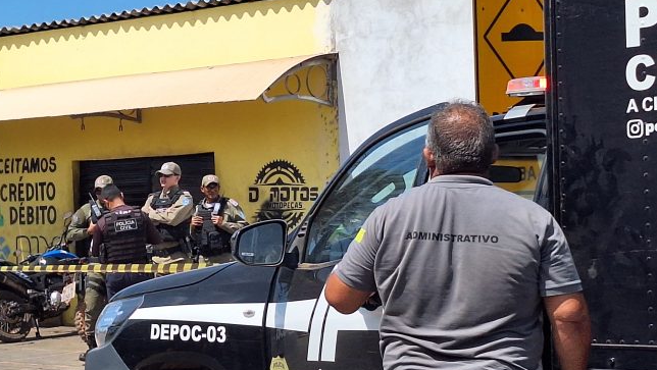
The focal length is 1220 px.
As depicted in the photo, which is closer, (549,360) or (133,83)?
(549,360)

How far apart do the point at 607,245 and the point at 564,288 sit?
509 millimetres

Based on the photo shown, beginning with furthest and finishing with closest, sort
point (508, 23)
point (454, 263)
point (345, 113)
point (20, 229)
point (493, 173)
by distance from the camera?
point (20, 229) > point (345, 113) > point (508, 23) > point (493, 173) > point (454, 263)

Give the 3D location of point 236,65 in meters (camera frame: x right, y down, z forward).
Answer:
(-1.04, -1.34, 13.76)

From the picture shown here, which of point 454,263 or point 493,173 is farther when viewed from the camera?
point 493,173

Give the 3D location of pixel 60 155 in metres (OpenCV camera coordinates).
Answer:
(-3.44, -0.38, 15.52)

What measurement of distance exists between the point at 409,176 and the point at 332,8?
8.63 meters

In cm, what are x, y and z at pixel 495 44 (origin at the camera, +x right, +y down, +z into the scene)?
(79, -67, 592)

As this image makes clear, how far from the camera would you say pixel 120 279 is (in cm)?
1125

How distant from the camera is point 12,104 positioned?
48.2 feet

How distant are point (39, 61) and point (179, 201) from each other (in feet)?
14.7

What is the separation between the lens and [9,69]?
15.9m

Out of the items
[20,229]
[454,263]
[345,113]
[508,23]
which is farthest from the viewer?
[20,229]

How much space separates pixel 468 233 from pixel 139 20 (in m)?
11.6

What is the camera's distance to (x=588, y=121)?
426 cm

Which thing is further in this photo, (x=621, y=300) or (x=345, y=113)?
(x=345, y=113)

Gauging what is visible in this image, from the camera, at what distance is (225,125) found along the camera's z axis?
556 inches

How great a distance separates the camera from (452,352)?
12.3 ft

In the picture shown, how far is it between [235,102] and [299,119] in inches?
30.6

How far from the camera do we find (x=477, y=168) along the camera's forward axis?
390 cm

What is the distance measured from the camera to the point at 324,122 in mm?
13493

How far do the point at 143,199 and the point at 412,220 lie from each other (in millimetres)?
11471

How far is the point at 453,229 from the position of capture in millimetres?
3763
